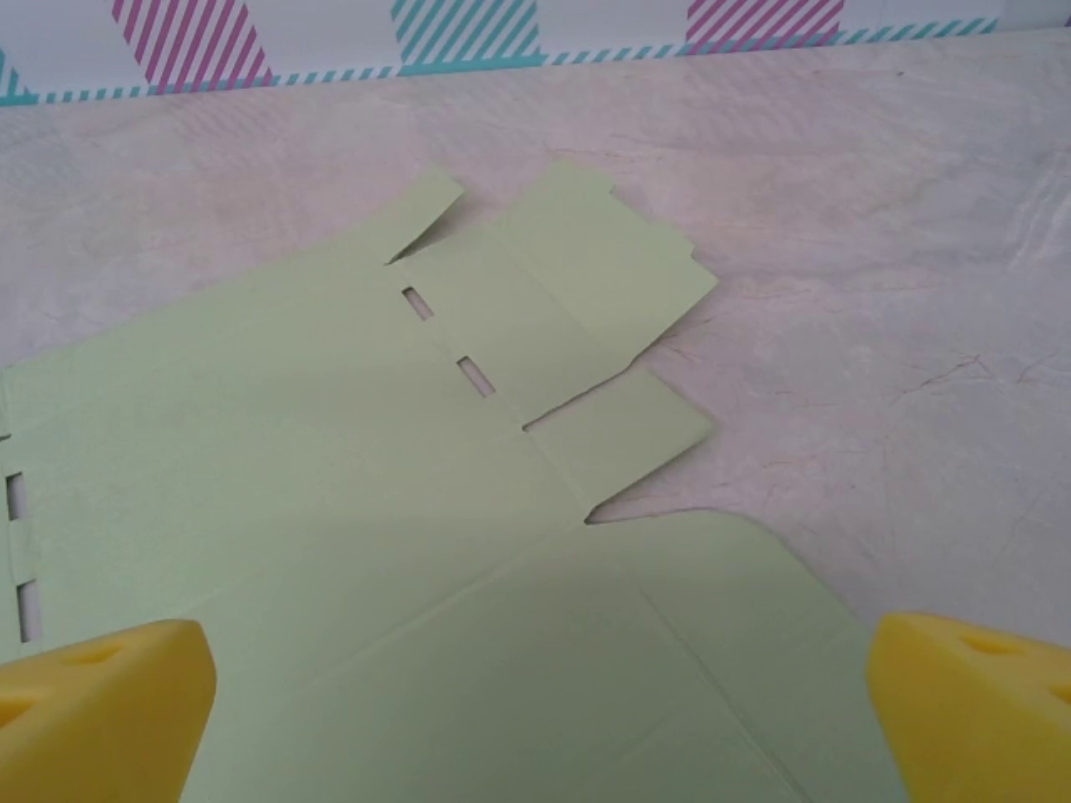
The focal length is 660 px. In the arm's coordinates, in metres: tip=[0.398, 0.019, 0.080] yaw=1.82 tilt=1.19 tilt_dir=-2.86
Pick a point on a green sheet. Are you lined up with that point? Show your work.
Green sheet: pixel (368, 536)
Where the gripper would land if lowered straight down: (563, 769)
Gap right in the picture: about -0.054 m
Gap up in the picture: about 0.061 m
Picture right, in the arm's axes = (cos(yaw), sin(yaw)) = (cos(1.82), sin(1.82)) = (-0.247, 0.969)
Picture up, in the arm's axes = (-sin(yaw), cos(yaw)) = (-0.969, -0.247)
Move = gap right * picture right + gap up * picture up = -0.054 * (-0.247, 0.969) + 0.061 * (-0.969, -0.247) = (-0.046, -0.067) m
Target = tip + move = (0.398, 0.019) + (-0.046, -0.067) = (0.352, -0.048) m
Distance to move = sqrt((-0.046)^2 + (-0.067)^2) = 0.081 m
Lined up (within 0.02 m)? 0.081 >= 0.02, so no
